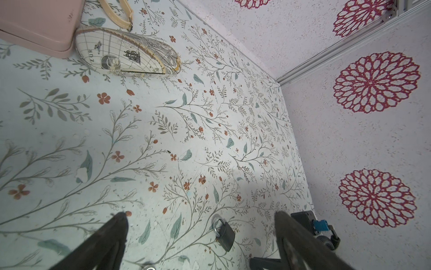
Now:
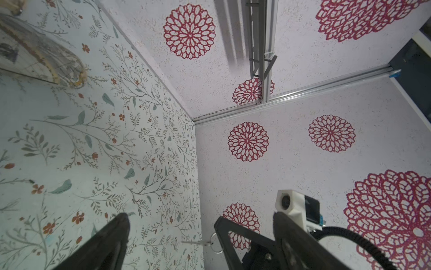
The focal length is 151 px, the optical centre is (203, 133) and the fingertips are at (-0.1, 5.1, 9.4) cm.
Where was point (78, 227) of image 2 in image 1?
[204, 187]
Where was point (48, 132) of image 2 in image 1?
[168, 114]
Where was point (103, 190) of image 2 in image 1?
[213, 157]
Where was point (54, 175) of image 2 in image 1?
[179, 146]
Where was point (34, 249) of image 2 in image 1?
[183, 200]
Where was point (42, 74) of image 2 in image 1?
[155, 68]
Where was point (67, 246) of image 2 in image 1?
[200, 200]
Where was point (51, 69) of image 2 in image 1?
[159, 61]
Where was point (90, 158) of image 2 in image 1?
[198, 132]
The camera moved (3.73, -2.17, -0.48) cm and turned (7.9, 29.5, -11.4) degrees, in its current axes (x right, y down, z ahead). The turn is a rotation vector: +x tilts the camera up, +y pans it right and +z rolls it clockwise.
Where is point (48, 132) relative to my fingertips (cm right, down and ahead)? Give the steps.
Match in image 1: (168, 114)
Lens distortion: small
With the camera's turn undone = (168, 114) rotated by (-7.9, -29.5, 11.4) degrees = (71, 115)
Parallax in x = 71 - 48 = 23 px
Pixels from centre = 71 - 203 = -132 px
Depth = (focal length · move right - pixels from centre · move ahead) / parallax = (151 · 3.73 - (-132) · (-0.48)) / 23 = (563.23 - 63.36) / 23 = 499.87 / 23 = 21.7 cm
Right of the camera = (x - centre x) · depth / focal length = (48 - 203) · 21.7 / 151 = -22.3 cm
Down from the camera = (y - centre y) · depth / focal length = (132 - 133) · 21.7 / 151 = -0.1 cm
From the fingertips = (right, down, depth) - fingertips = (-22.3, -0.1, 21.7) - (-0.1, 5.1, 9.4) = (-22.2, -5.2, 12.3) cm
If I closed now, would that point be between the fingertips? no
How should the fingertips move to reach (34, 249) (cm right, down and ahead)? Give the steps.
Match in image 1: (183, 200)
Lens distortion: small, but non-square pixels can throw off triangulation
Depth by eye ≈ 18.1 cm
Right of the camera ≈ -20.3 cm
Down from the camera ≈ 13.2 cm
From the fingertips = (right, down, depth) - fingertips = (-20.3, 13.2, 18.1) - (-0.1, 5.1, 9.4) = (-20.2, 8.1, 8.7) cm
If I closed now, would that point be between the fingertips? no
